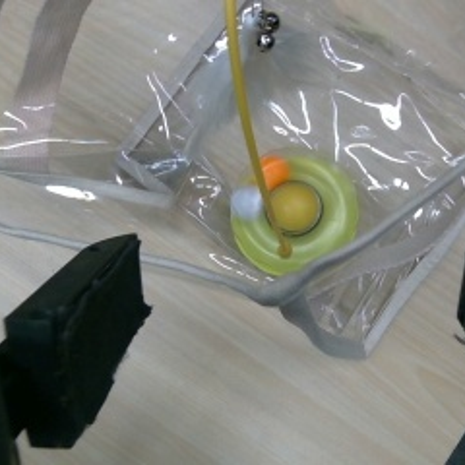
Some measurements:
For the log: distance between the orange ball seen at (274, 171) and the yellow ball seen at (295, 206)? 3.0cm or so.
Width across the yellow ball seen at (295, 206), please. Looks like 3.6cm.
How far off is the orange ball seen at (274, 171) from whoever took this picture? 30.6cm or so.
